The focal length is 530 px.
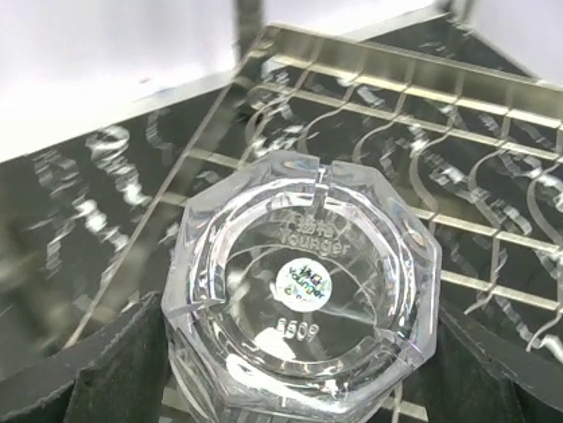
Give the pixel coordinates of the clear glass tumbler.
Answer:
[305, 272]

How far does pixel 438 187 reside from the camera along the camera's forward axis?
401mm

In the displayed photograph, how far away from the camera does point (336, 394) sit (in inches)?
4.25

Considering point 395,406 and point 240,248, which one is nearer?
point 240,248

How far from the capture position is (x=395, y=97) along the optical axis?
47.0 cm

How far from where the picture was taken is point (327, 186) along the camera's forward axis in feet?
0.424

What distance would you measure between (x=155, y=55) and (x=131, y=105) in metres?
0.048

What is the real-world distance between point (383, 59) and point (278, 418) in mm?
332

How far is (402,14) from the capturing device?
1.911ft

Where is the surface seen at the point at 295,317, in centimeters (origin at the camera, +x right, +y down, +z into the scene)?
(0.3, 2.4, 11.8)

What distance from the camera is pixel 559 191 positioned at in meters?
0.402

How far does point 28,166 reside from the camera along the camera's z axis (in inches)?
15.79

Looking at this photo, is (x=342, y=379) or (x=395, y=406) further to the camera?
(x=395, y=406)

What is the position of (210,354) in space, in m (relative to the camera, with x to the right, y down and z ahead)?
(-0.015, 0.031, 0.112)

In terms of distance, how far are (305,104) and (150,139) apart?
13.4cm

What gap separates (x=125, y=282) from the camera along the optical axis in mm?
335

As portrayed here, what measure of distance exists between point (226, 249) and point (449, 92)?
32.1 centimetres

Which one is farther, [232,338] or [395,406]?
[395,406]
